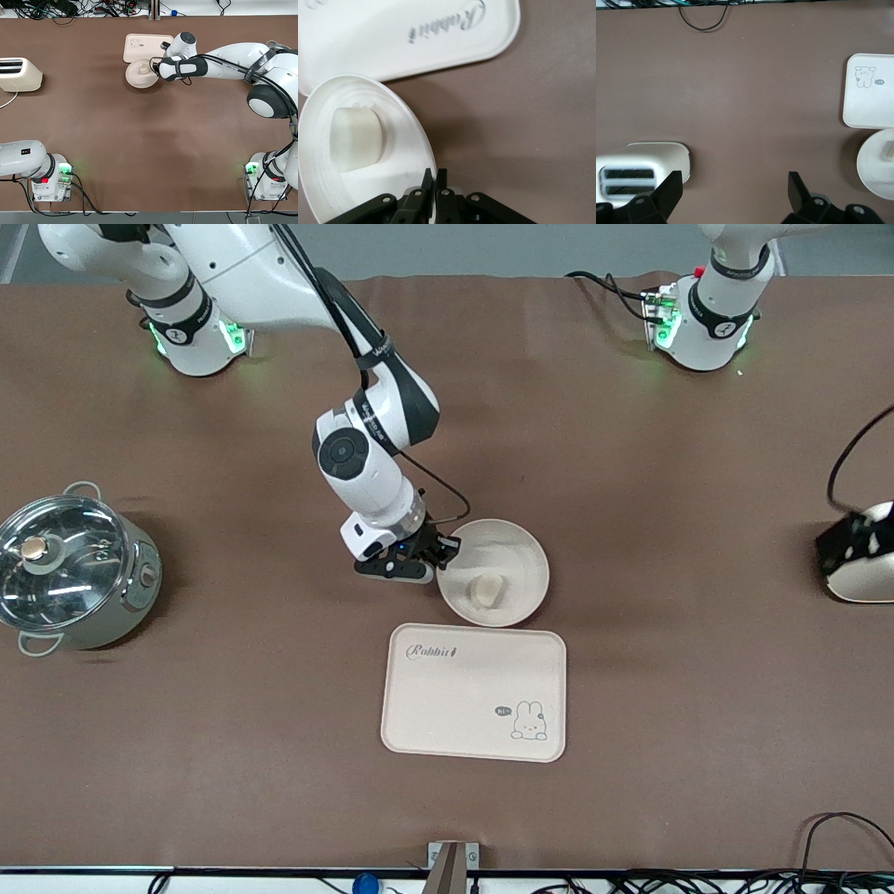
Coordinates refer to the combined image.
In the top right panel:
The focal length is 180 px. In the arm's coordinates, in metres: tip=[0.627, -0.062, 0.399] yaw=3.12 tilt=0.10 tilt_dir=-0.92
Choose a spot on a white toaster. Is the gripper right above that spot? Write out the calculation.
White toaster: pixel (643, 170)
Spot straight below the gripper: (751, 132)
Error right in the picture ≈ -0.281 m
Error up in the picture ≈ -0.085 m
Picture right, in the arm's axes = (cos(yaw), sin(yaw)) = (cos(3.12), sin(3.12)) = (-1.000, 0.022)
Picture up, in the arm's axes = (-sin(yaw), cos(yaw)) = (-0.022, -1.000)
Move = error right · picture right + error up · picture up = -0.281 · (-1.000, 0.022) + (-0.085) · (-0.022, -1.000) = (0.283, 0.079) m
New position = tip + move = (0.627, -0.062) + (0.283, 0.079) = (0.910, 0.017) m
Length of the move = √(0.283² + 0.079²) = 0.294 m
Lined up (within 0.02 m)? 0.294 ≥ 0.02, so no
